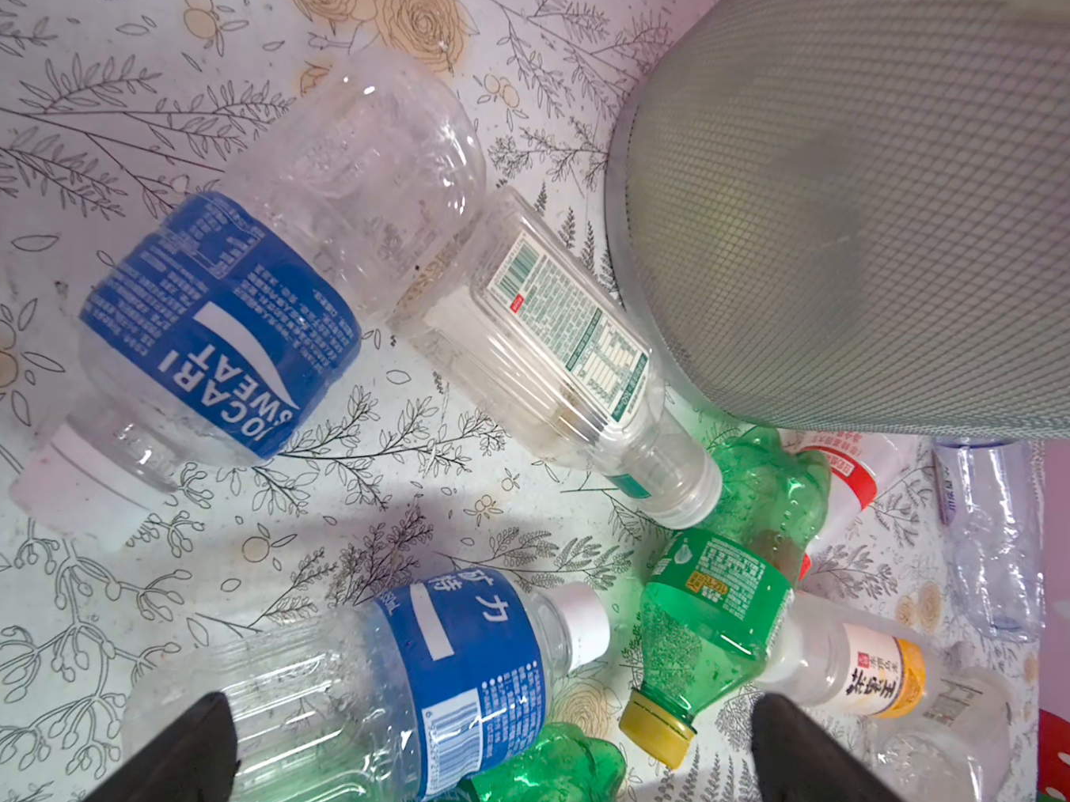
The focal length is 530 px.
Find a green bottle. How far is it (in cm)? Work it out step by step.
Pixel: (727, 568)
Edges: (651, 753), (780, 443)
Span in pixels = √((780 - 651)² + (753 - 443)²) = 336 px
Physical span ≈ 15.6 cm
Distance from the camera = focal length × physical span / span in pixels = 530 × 15.6 / 336 = 24.6 cm
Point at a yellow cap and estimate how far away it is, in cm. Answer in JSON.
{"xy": [648, 723], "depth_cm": 23.9}
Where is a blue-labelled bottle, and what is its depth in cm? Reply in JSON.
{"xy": [221, 321], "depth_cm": 13.5}
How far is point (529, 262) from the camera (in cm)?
18.5
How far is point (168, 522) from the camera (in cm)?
18.3
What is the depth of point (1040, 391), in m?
0.174
